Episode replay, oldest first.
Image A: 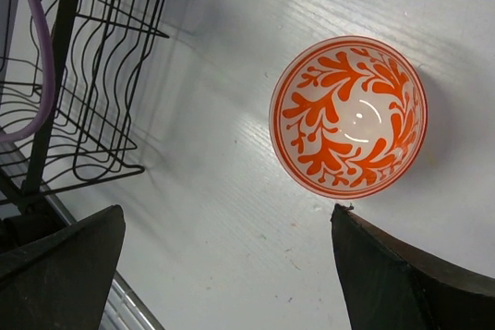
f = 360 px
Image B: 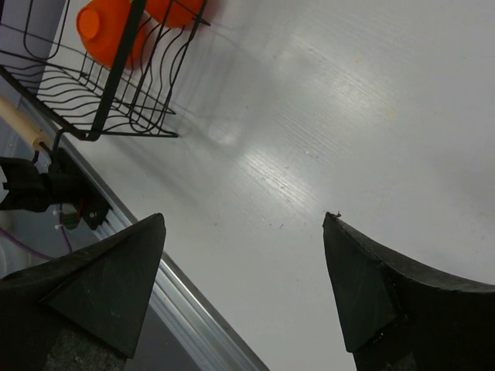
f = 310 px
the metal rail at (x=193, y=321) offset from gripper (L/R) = Left: 3.7 inches.
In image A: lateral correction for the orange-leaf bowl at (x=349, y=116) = Right.
